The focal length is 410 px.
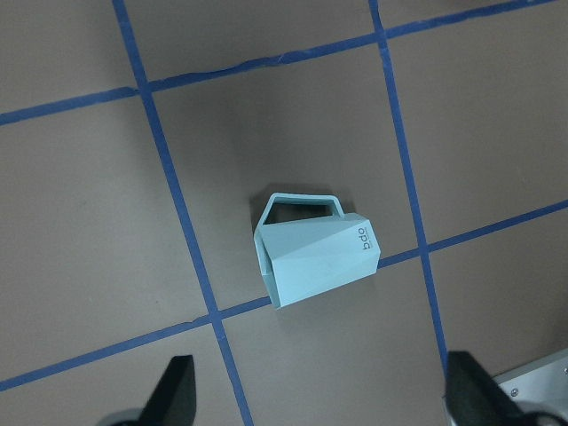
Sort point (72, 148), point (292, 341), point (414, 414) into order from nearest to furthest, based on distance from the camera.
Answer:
point (72, 148), point (292, 341), point (414, 414)

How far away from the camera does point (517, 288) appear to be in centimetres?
50.4

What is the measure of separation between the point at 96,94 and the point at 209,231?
16.5 centimetres

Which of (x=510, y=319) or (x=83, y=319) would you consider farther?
(x=510, y=319)

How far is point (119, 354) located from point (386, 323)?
290mm

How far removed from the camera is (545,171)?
1.602 ft

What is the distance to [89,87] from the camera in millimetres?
376

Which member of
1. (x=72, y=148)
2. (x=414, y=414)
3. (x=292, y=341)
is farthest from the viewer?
(x=414, y=414)

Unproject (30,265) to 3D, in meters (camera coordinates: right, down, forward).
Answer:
(-0.241, 0.048, 0.387)

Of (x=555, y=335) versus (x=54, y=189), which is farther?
(x=555, y=335)

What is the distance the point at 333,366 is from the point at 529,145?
13.47 inches

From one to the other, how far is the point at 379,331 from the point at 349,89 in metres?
0.272

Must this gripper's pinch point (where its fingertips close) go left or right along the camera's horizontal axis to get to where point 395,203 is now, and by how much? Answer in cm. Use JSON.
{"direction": "right", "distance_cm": 10.8}

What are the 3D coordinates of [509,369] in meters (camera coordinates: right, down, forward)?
(0.283, 0.196, 0.519)

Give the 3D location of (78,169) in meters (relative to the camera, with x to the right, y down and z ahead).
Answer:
(-0.194, -0.042, 0.384)

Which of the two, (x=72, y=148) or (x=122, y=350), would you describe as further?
(x=122, y=350)

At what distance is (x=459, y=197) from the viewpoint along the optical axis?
1.542ft

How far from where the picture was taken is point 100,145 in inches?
15.16

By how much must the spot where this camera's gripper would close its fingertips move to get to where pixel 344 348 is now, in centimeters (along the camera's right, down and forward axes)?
(5.4, 9.4, 30.7)

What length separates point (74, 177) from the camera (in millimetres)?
385

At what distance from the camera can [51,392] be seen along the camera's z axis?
408mm

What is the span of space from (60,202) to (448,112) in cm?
40.8

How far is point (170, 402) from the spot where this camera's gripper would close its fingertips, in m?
0.063

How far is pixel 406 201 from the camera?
0.457 m

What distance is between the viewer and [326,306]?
1.493 ft

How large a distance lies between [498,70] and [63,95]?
1.473 feet

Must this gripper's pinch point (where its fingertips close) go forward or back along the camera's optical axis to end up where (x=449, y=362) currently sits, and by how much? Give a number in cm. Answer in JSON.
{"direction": "back", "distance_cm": 1.9}
